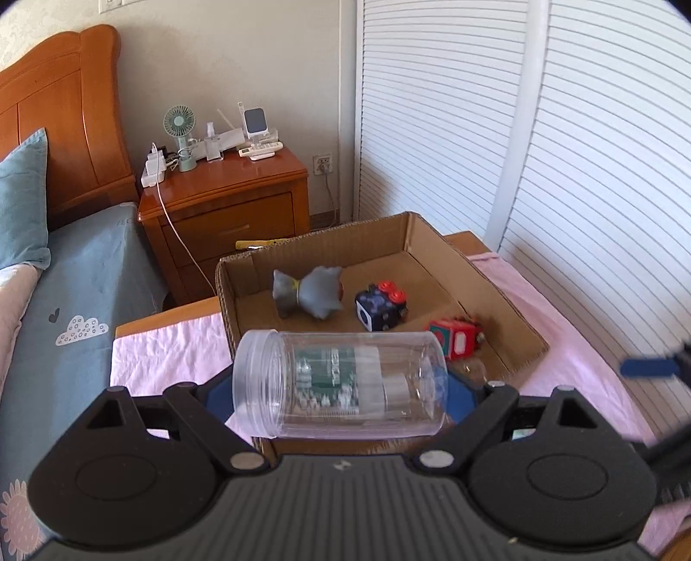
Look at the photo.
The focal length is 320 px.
What is the depth value of the spot at pixel [186, 417]? No need to be exact. Tell me briefly.
I'd say 0.07 m.
Please give distance of the spot at pixel [439, 367] from the spot at pixel [449, 37]. No need to be exact. Tell me briefly.
Roughly 0.81 m in a straight line.
how far away is the spot at pixel [432, 348] from the camera in this shot
No need to be exact. Tell me briefly.
Roughly 0.13 m.
